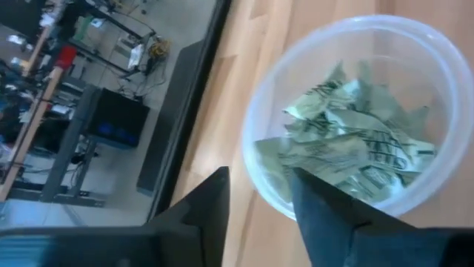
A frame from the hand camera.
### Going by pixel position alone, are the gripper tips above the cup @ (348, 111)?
No.

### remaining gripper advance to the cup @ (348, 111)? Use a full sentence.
The forward distance from the fingertips along the approach axis to the cup @ (348, 111) is 26 millimeters.

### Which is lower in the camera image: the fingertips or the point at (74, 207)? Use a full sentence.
The point at (74, 207) is lower in the camera image.

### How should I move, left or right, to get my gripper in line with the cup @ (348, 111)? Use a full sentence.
From the hand's current position, the cup @ (348, 111) is to the right.

